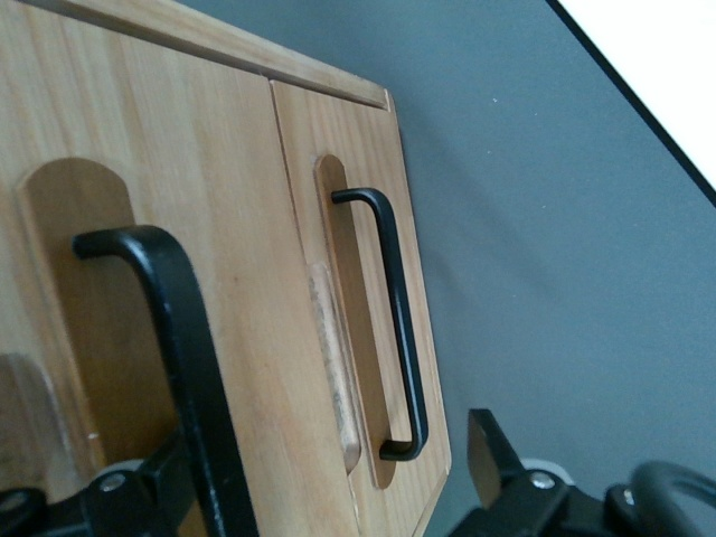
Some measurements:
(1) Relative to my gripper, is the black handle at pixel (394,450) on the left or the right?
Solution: right
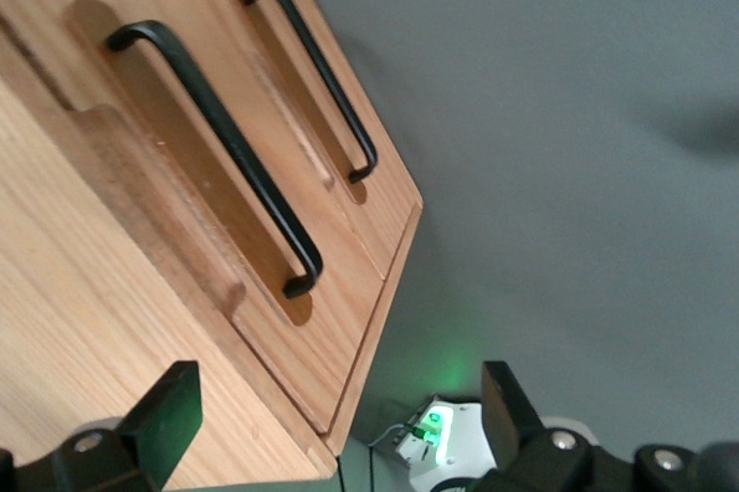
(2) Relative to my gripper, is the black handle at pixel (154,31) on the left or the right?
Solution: left
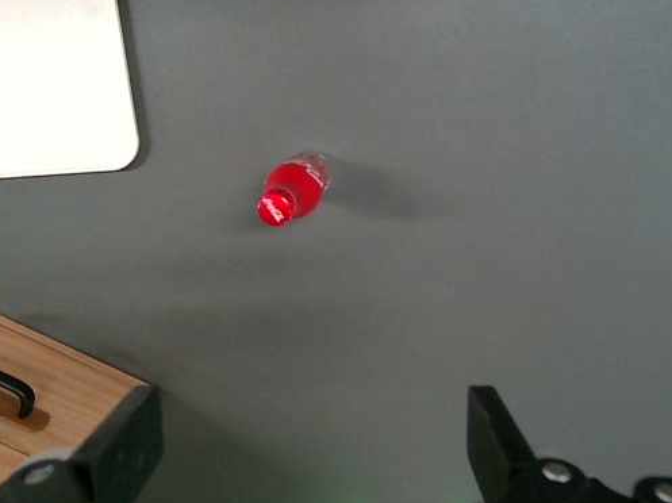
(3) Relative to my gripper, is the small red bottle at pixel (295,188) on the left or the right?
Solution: left
